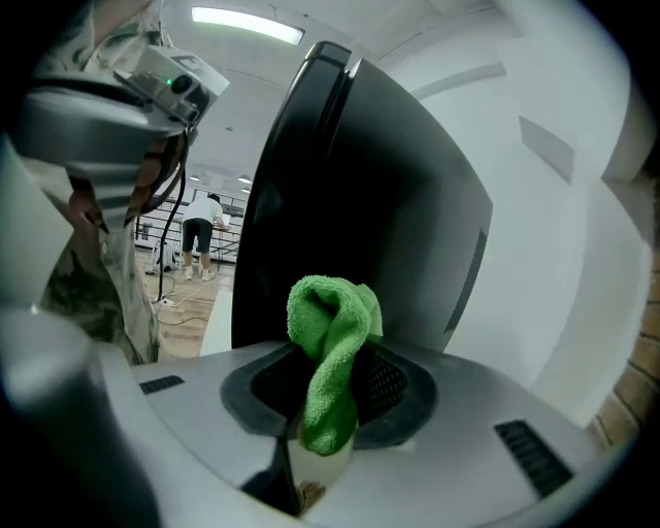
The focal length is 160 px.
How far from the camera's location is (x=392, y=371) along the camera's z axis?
0.062m

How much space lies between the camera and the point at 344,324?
0.268 feet

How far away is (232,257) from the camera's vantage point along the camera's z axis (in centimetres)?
298.4

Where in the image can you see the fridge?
(351, 187)

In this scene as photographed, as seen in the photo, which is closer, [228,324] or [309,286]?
[309,286]

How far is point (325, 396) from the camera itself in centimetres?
7.6

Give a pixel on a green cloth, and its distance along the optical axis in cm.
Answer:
[332,341], 8.5 cm

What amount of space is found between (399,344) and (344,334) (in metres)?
0.033

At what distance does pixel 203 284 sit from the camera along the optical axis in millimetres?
1783

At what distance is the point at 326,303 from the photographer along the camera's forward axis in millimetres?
93

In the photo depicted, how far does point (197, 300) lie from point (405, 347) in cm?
208.3

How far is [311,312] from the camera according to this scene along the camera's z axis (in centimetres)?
8.8

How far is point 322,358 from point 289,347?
22 millimetres

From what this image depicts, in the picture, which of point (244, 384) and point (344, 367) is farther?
point (344, 367)

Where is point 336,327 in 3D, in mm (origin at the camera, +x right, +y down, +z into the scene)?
(3, 38, 85)

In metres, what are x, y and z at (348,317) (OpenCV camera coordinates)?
(0.009, 0.030, 0.080)

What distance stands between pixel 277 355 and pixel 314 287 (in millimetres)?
41

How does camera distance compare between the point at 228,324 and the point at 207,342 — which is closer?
the point at 207,342

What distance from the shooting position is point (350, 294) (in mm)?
82
